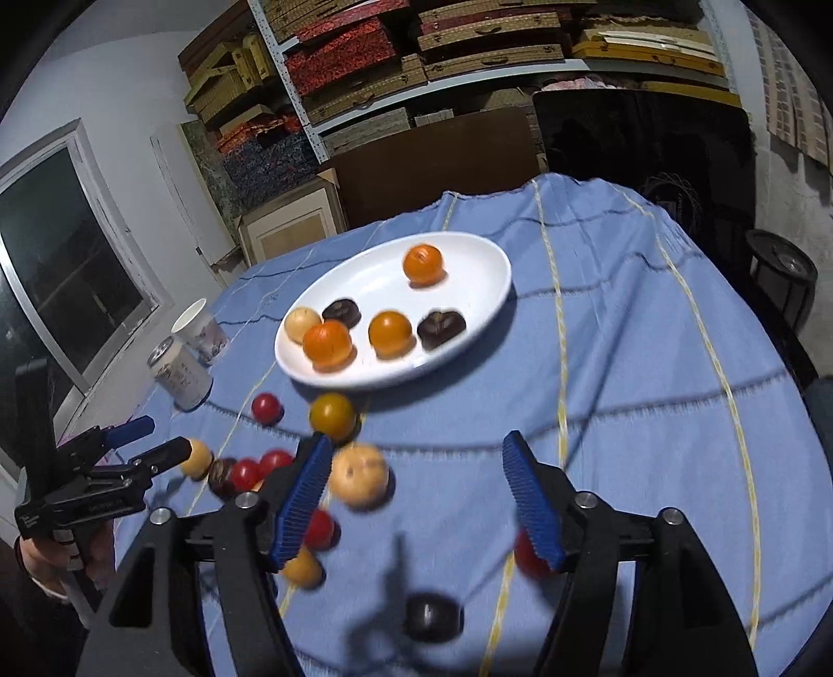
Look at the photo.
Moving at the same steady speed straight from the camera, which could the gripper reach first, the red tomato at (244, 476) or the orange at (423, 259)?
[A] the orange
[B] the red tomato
B
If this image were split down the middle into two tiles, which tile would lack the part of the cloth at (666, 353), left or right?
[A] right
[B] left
B
